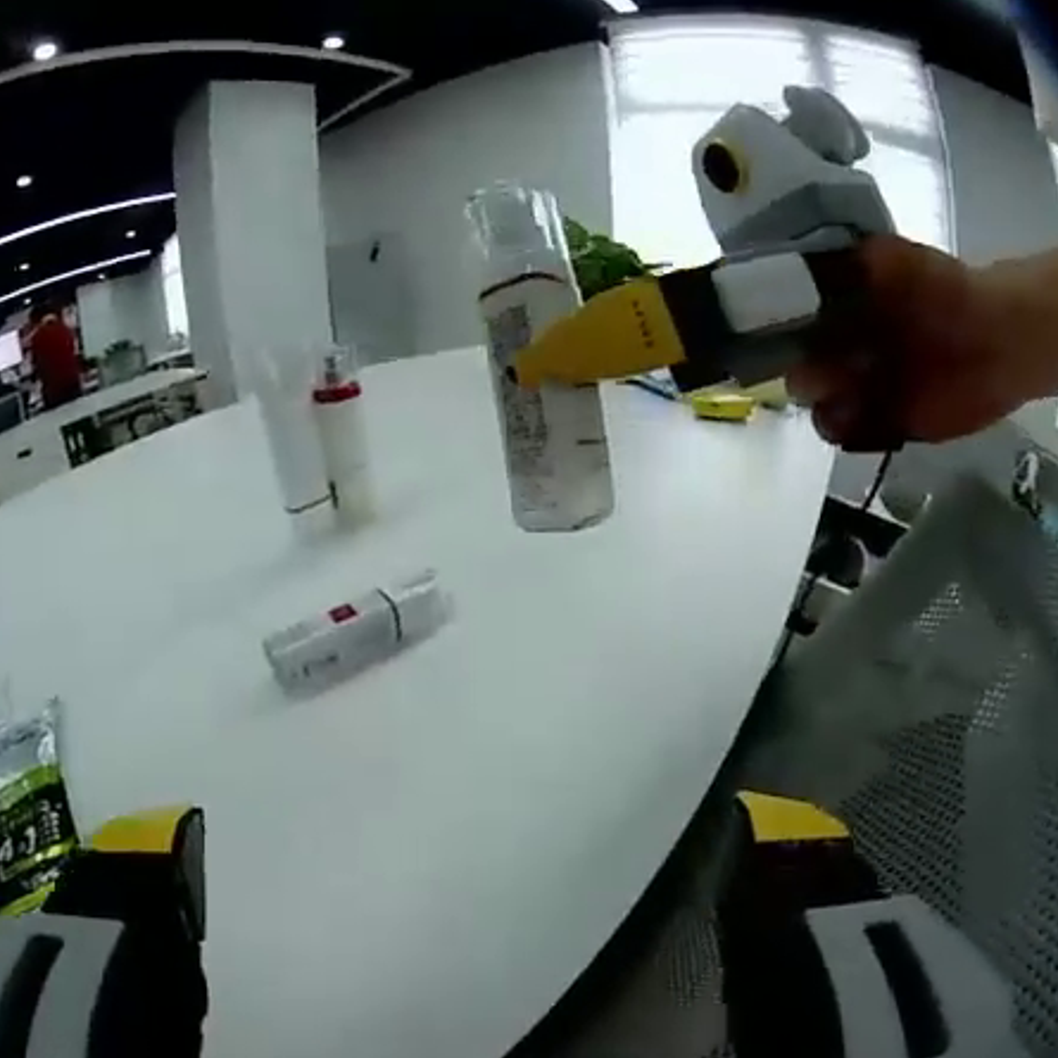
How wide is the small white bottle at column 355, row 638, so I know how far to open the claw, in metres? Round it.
That'd be about 0.04 metres.

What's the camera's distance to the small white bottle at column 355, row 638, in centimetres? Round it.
It's 29 centimetres away.

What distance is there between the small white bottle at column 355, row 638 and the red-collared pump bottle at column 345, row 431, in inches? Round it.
Roughly 8 inches.

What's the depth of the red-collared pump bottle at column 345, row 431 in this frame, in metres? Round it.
Approximately 0.40 metres.

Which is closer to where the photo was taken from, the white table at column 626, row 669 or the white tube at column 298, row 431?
The white table.

